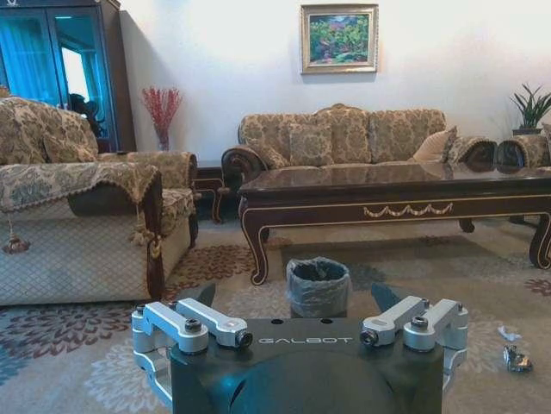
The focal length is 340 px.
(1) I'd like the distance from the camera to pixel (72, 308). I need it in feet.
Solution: The camera is separated from pixel (72, 308) by 5.2 feet.
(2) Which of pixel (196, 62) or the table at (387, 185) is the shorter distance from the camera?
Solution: Out of pixel (196, 62) and the table at (387, 185), closest to the camera is the table at (387, 185).
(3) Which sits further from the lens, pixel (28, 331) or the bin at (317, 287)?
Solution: In terms of distance to the camera, between the bin at (317, 287) and pixel (28, 331) the larger belongs to pixel (28, 331).
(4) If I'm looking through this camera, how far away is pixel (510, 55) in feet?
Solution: The estimated depth of pixel (510, 55) from the camera is 11.6 feet.
